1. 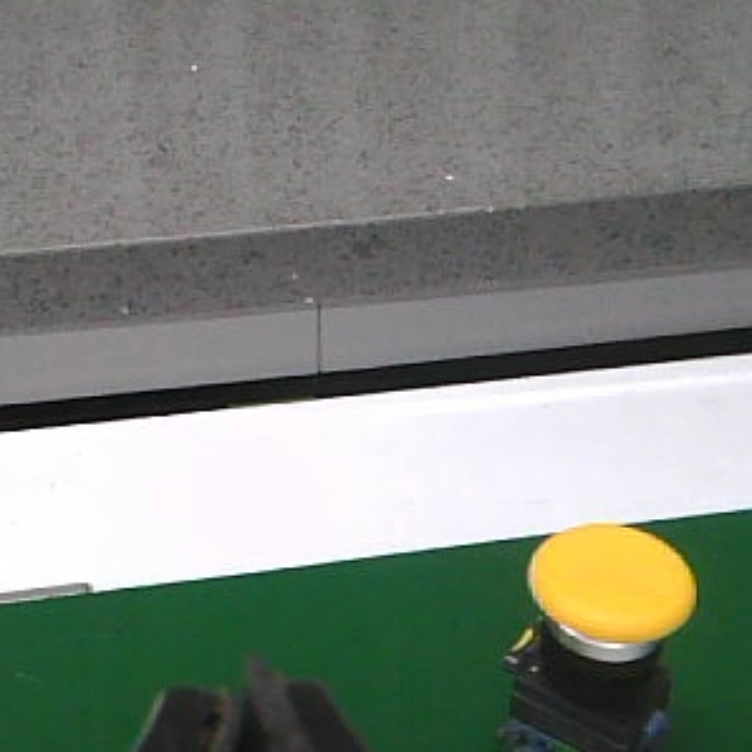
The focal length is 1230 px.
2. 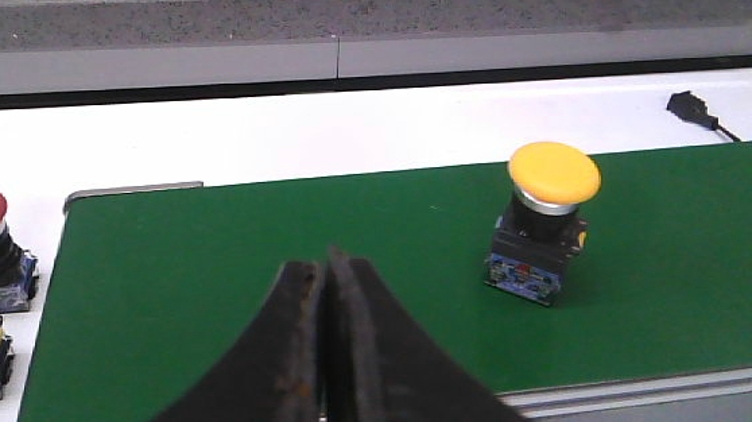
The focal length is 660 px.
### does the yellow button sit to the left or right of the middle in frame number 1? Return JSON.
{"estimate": "right"}

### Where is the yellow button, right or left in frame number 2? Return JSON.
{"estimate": "right"}

